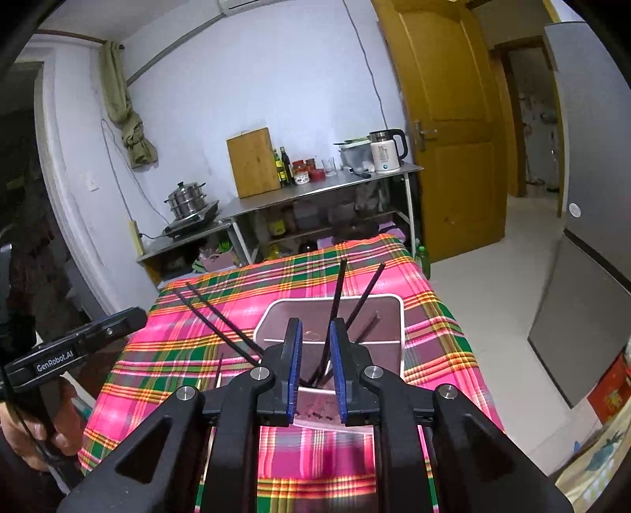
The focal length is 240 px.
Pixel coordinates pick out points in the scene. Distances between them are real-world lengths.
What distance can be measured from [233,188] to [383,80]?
52.26 inches

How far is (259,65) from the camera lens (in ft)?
3.953

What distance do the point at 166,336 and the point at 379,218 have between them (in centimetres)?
136.8

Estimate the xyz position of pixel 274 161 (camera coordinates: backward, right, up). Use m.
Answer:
(-1.478, -0.255, 0.679)

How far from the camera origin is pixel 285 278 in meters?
0.589

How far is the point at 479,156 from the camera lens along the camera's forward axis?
1235 mm

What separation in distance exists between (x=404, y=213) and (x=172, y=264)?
5.193 feet

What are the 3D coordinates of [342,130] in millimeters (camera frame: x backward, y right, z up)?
(-1463, 201, 912)

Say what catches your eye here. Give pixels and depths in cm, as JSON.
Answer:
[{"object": "kettle", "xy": [387, 150], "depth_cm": 112.9}, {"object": "plaid tablecloth", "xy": [197, 352], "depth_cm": 42.3}, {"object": "white divided utensil holder", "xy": [394, 304], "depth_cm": 23.4}, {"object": "steel shelf", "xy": [315, 189], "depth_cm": 126.2}]

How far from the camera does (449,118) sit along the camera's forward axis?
111.1 cm

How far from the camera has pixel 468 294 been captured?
1259 millimetres

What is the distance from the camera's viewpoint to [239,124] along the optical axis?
4.602 ft

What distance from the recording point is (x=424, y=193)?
1341mm

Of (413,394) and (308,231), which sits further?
(308,231)

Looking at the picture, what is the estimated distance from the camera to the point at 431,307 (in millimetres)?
364

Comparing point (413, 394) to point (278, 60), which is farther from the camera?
point (278, 60)

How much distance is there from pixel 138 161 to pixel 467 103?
229.6 centimetres
